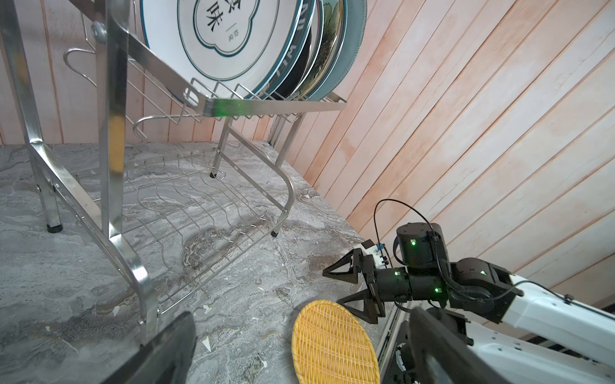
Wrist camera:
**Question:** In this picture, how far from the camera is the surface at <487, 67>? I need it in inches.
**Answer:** Looking through the camera, the surface at <487, 67> is about 21.2 in away.

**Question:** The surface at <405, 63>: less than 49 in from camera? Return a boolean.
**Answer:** true

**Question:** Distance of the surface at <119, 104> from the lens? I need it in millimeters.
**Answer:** The surface at <119, 104> appears at a camera distance of 151 mm.

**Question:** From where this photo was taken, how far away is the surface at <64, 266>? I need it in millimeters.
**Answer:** In camera coordinates, the surface at <64, 266> has a depth of 306 mm.

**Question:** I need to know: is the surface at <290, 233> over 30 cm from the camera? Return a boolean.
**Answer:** true

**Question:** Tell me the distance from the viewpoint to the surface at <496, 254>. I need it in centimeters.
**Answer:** The range from the camera to the surface at <496, 254> is 59.7 cm.

